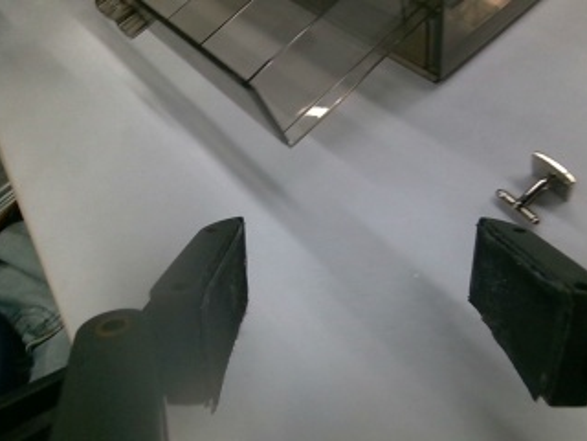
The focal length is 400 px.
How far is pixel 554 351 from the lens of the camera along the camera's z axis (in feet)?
0.22

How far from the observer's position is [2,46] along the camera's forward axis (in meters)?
0.30

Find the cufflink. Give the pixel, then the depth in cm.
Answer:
(542, 184), 12.9 cm

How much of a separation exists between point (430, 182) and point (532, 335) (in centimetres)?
8.7

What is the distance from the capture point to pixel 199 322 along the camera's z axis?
68 mm

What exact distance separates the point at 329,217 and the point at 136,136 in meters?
0.12

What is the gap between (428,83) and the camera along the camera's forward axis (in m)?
0.17

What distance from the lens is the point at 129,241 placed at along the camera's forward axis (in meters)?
0.18

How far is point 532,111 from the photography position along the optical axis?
152mm

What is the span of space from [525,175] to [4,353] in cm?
33.3

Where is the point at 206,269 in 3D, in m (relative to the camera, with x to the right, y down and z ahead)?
(-0.016, 0.009, 0.077)

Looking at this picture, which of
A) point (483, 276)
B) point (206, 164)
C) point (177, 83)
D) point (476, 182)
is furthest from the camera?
point (177, 83)

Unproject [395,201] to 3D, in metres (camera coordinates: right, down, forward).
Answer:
(0.040, -0.007, 0.152)

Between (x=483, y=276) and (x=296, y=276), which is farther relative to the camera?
(x=296, y=276)

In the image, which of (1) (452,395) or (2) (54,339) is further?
(2) (54,339)

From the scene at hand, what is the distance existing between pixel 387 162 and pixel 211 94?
0.10m

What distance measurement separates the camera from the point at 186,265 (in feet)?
0.26

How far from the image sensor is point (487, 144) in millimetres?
151
